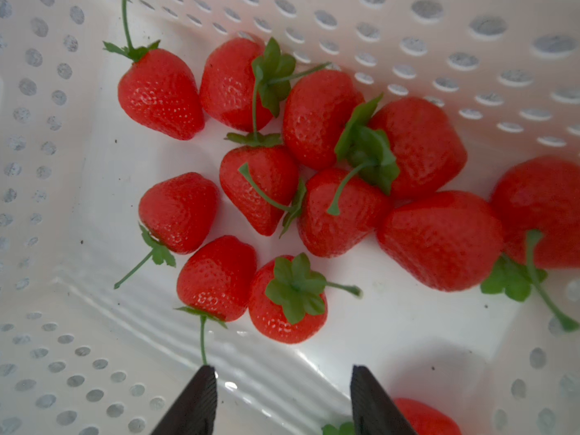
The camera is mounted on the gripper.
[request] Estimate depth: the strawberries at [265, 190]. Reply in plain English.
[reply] I'd say 0.127 m.
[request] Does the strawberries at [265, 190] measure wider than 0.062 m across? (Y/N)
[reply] N
